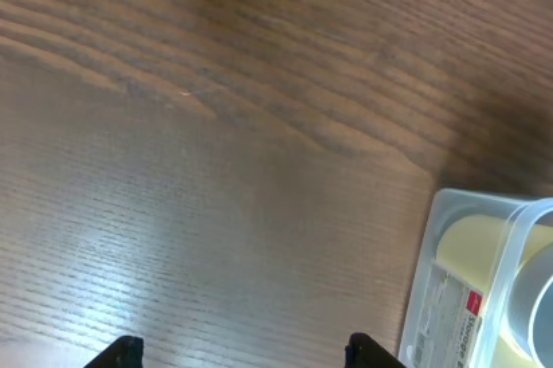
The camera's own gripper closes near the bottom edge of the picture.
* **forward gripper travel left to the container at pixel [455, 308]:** 14 centimeters.
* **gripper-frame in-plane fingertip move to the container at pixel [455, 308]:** Right by 13 centimeters, down by 10 centimeters.
